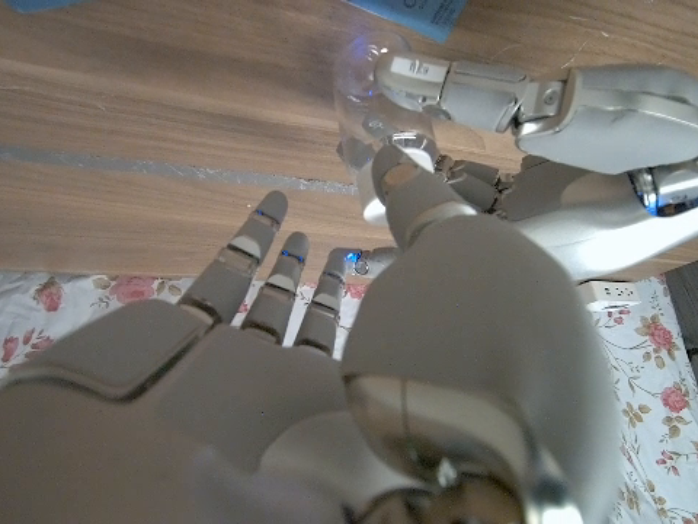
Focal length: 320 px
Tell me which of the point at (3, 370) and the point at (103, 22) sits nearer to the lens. point at (103, 22)
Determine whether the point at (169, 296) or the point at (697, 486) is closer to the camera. point at (169, 296)
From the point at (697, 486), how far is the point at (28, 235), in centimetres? 124.1
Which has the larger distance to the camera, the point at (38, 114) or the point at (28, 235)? point at (28, 235)
